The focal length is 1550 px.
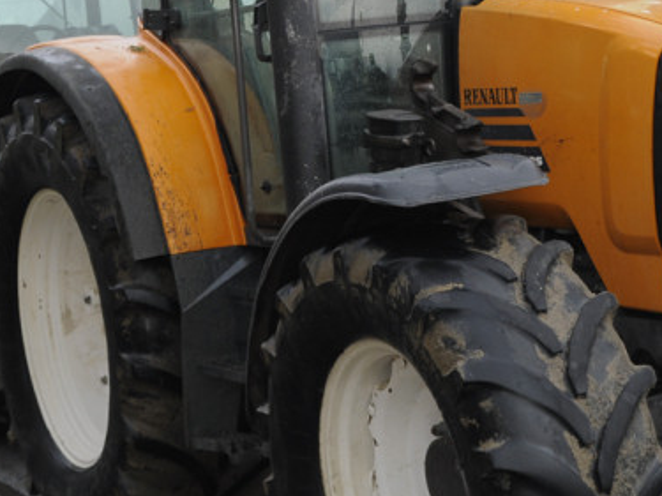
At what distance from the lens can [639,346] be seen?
13.5ft

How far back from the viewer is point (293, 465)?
420 centimetres

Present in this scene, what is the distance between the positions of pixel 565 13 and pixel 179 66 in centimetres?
165

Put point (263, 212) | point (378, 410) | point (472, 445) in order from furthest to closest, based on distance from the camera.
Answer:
point (263, 212) > point (378, 410) > point (472, 445)

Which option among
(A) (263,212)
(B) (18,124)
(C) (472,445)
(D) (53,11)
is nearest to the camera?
(C) (472,445)

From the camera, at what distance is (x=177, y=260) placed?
487cm

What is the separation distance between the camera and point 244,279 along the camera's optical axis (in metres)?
4.91

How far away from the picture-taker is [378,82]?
441 cm

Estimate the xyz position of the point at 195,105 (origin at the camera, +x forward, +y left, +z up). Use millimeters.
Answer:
(5079, 445, 469)

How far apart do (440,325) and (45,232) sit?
2791 millimetres

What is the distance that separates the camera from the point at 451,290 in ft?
11.7

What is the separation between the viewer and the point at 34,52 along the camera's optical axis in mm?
5686

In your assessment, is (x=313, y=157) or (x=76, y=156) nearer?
(x=313, y=157)

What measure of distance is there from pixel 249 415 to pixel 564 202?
121 cm

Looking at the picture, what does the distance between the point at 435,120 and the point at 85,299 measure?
86.6 inches

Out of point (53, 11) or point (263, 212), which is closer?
point (263, 212)

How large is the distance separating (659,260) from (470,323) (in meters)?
0.70

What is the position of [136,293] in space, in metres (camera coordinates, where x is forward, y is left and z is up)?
(4.94, 0.61, -0.14)

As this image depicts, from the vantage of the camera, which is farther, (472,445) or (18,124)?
(18,124)

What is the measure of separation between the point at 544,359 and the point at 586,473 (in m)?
0.27

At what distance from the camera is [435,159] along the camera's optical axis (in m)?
4.15

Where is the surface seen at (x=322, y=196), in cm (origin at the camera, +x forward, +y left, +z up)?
(391, 2, 13)

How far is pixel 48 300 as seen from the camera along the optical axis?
6.03 meters
